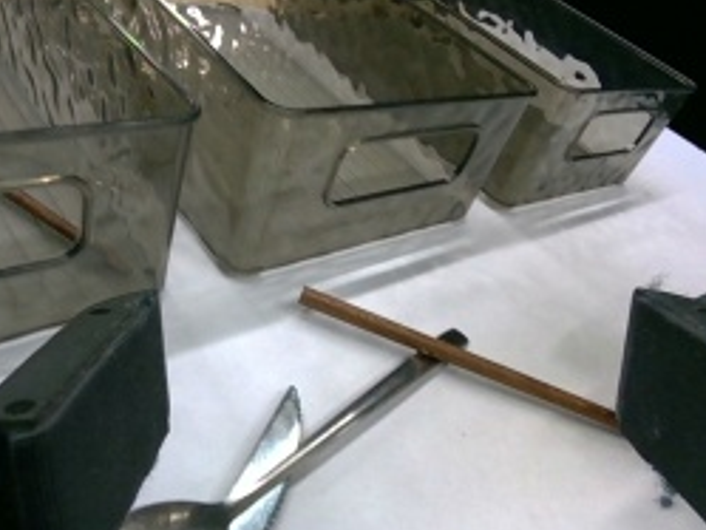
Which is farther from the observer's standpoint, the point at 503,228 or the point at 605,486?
the point at 503,228

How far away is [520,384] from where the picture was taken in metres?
0.241

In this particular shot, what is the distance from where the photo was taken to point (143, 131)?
0.556ft

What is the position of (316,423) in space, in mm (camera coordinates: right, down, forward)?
(-13, 54, 206)

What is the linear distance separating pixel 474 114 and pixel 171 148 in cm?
13.9

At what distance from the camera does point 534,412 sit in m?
0.242

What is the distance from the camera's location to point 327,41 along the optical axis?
41.0 centimetres

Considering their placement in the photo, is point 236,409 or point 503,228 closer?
point 236,409

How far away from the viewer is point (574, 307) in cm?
30.4

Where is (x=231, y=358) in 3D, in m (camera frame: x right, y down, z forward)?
(-0.043, 0.033, 0.215)

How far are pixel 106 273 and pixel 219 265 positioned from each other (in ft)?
0.186

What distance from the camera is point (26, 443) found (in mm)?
61

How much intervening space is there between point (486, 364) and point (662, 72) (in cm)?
28.0

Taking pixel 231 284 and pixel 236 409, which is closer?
pixel 236 409

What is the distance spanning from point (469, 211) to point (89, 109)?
199 mm

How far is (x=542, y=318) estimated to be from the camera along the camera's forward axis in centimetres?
29.0

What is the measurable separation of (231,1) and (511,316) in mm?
317

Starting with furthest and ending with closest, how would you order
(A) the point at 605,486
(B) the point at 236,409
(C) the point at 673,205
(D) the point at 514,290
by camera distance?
(C) the point at 673,205 → (D) the point at 514,290 → (A) the point at 605,486 → (B) the point at 236,409

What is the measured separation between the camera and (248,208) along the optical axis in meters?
0.224

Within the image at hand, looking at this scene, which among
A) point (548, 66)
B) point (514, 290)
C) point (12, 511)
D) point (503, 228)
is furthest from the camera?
point (548, 66)

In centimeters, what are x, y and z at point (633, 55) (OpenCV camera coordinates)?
(19.0, -14.2, 42.1)

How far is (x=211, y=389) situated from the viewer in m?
0.202

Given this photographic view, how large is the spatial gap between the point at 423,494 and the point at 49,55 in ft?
0.754
